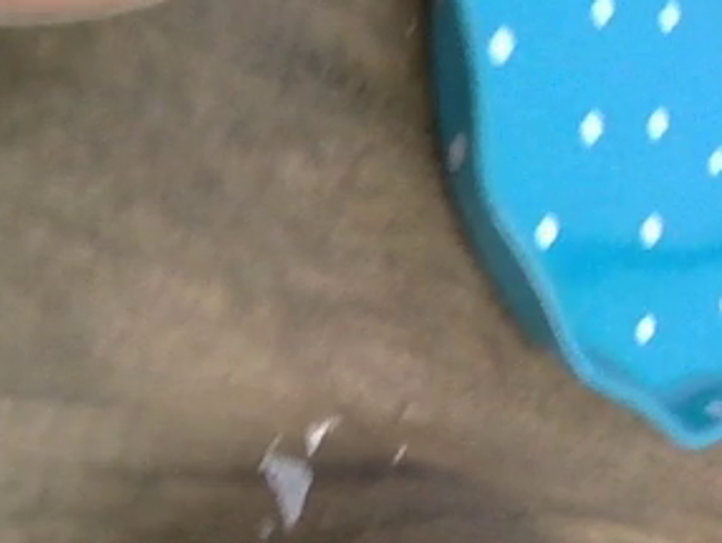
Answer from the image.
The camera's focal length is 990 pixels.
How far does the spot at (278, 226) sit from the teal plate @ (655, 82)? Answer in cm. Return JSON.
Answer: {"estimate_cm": 14.4}
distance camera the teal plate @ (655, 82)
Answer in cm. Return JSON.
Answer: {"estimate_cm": 30.5}
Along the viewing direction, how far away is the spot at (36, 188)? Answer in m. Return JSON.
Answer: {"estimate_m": 0.188}
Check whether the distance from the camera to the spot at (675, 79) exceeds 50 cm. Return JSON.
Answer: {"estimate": false}
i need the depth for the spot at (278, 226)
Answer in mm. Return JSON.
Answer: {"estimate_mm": 222}
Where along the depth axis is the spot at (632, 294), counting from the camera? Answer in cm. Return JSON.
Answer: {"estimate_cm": 28.4}
